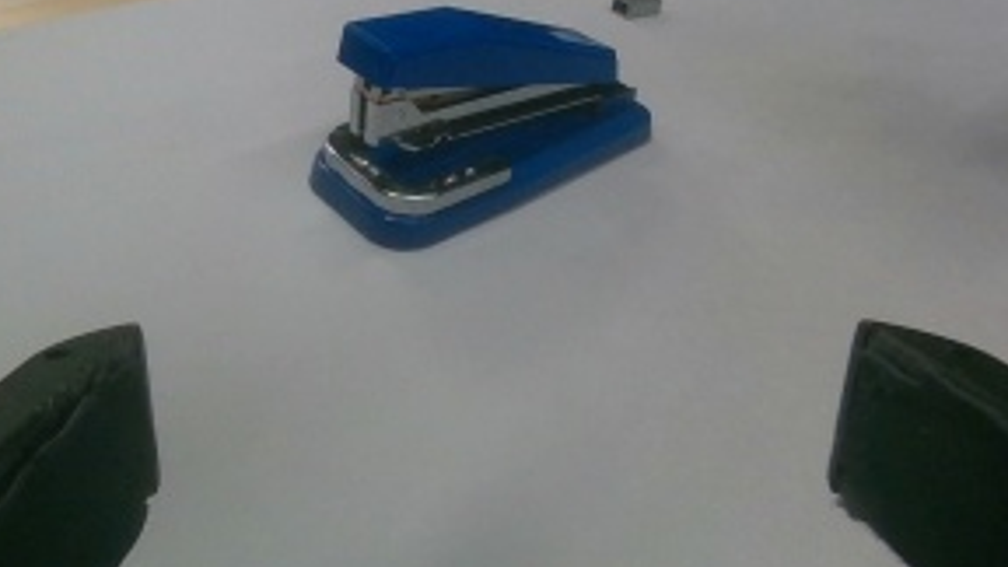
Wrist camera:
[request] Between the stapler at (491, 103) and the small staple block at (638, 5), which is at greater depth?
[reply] the small staple block
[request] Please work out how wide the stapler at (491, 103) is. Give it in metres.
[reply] 0.069 m
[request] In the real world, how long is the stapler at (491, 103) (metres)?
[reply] 0.107 m
